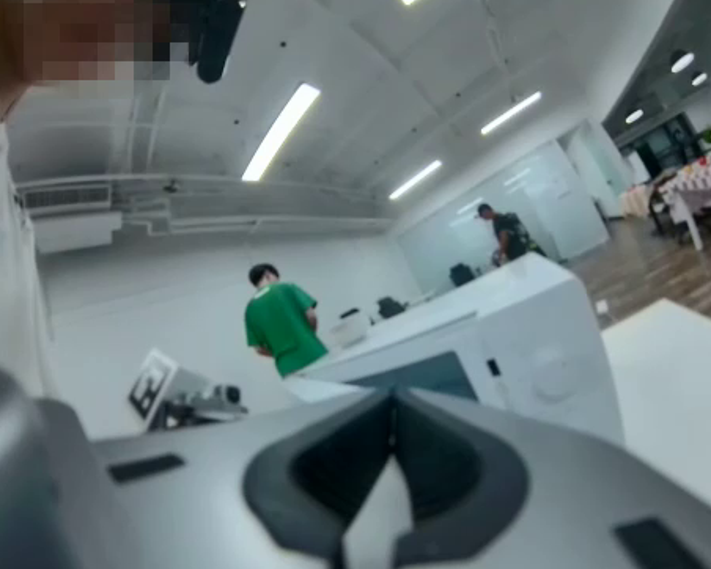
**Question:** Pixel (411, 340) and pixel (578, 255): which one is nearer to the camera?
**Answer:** The nearer one is pixel (411, 340).

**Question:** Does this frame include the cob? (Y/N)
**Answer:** N

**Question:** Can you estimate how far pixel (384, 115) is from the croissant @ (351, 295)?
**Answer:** I don't see the croissant anywhere in the frame.

